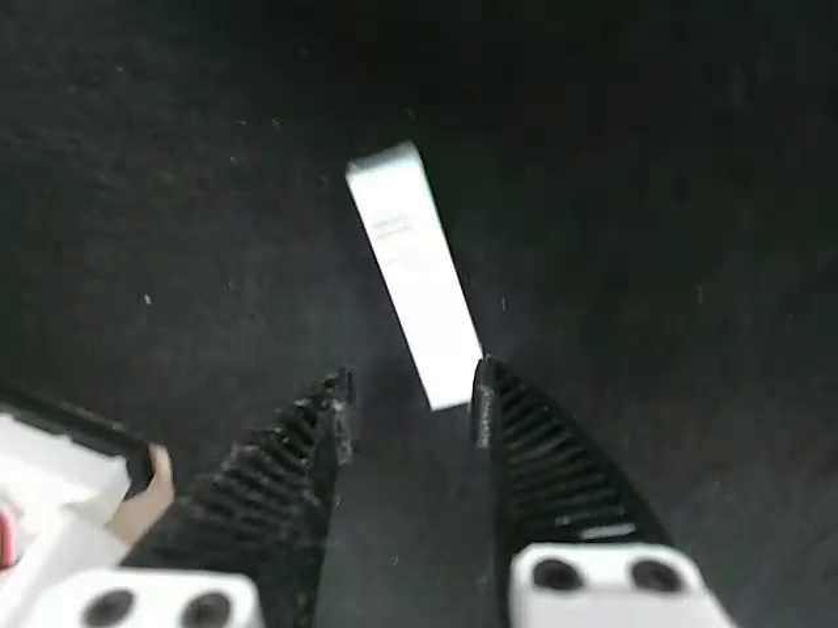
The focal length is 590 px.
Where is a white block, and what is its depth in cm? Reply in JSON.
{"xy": [413, 268], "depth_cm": 14.1}
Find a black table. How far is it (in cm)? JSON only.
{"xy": [159, 172], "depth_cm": 13.3}
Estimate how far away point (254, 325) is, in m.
0.15
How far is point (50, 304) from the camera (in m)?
0.14
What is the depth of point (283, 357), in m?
0.15
